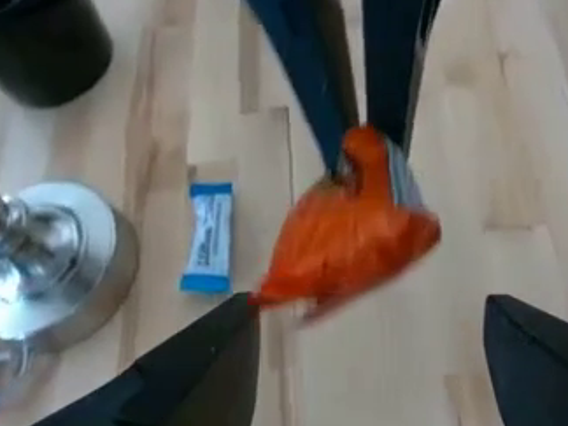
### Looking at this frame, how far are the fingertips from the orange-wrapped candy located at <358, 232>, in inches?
0.9

